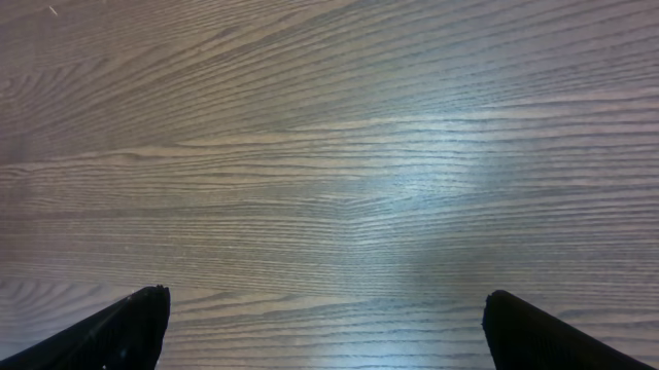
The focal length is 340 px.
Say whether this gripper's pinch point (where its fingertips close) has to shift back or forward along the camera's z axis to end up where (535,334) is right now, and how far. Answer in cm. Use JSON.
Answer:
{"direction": "back", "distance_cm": 2.3}

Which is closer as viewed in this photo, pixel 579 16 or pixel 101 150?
pixel 579 16

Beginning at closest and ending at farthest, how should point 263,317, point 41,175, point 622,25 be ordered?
point 622,25 < point 263,317 < point 41,175

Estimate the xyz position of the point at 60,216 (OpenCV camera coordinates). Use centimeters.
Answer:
(-34.6, 4.3, 43.0)

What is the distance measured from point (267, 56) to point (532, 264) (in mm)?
311

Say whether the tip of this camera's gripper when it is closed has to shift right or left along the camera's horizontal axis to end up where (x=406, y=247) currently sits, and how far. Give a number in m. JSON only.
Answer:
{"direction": "right", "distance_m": 0.070}

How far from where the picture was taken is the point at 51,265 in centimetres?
43.2

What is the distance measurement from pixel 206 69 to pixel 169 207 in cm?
16.0

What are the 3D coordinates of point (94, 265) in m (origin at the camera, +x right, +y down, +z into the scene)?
(-0.286, 0.102, 0.408)

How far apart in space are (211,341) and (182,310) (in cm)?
4.7

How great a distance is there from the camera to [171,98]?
1.255 feet

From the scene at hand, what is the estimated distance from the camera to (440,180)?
288 mm

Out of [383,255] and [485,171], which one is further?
[383,255]

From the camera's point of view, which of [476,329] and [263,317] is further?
[263,317]

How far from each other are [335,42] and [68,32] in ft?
1.24

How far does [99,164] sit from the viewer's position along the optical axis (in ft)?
1.35

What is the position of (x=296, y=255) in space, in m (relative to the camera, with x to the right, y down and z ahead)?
(-0.030, 0.070, 0.326)

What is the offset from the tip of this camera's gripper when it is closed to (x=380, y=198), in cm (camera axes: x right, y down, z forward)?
(4.9, -2.1, 20.9)

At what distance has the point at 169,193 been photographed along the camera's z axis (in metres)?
0.38

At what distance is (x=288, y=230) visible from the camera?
33.0 cm

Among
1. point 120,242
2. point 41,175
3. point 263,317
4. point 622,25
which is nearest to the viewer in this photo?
point 622,25

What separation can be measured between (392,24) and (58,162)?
45.0 cm

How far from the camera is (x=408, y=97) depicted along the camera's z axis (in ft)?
0.98

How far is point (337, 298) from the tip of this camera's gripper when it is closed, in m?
0.23

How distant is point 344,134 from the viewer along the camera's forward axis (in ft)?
1.04

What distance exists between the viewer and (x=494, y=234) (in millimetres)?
273

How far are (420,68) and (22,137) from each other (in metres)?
0.53
